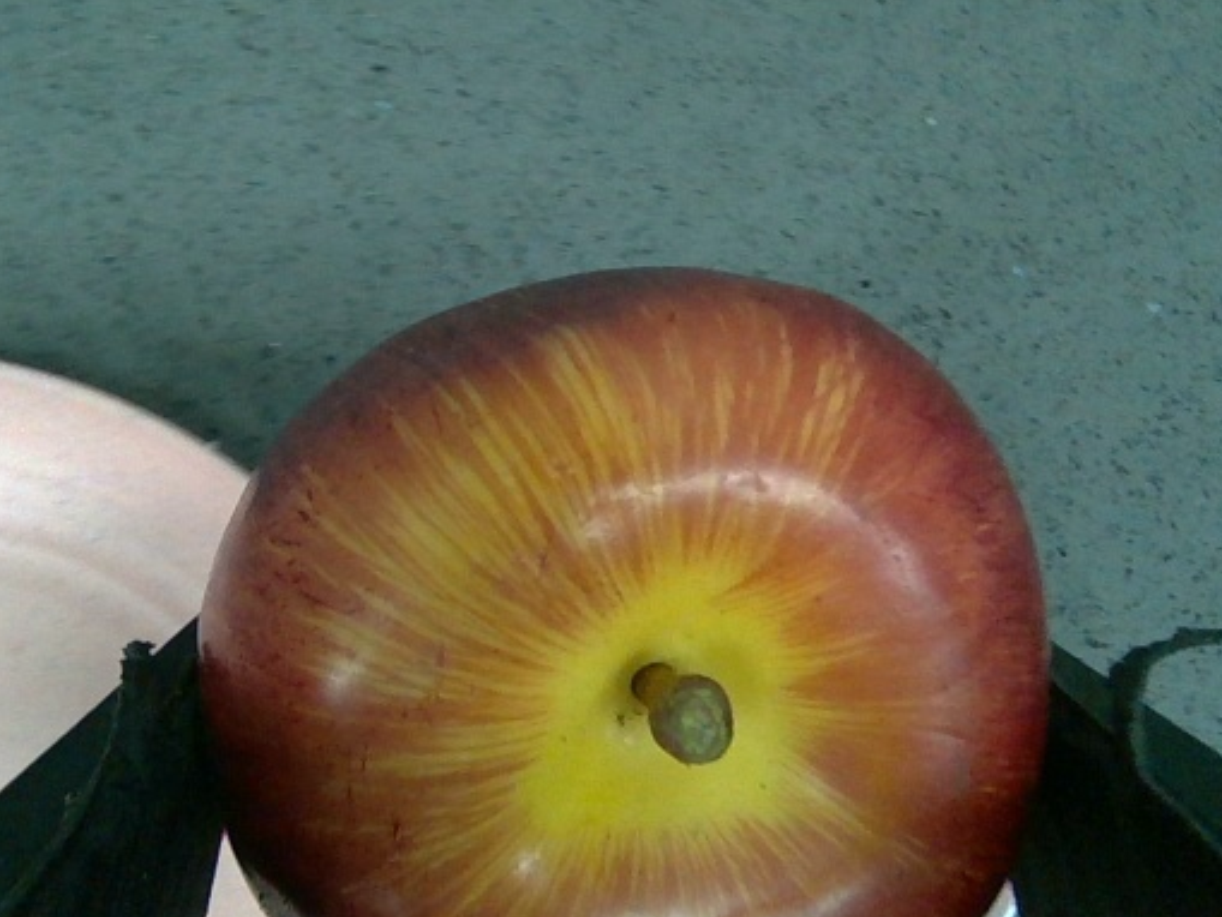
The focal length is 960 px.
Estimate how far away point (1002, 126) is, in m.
0.279
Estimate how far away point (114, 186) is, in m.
0.213
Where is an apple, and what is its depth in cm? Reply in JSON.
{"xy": [623, 637], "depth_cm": 7.1}
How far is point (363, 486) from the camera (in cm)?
7.1
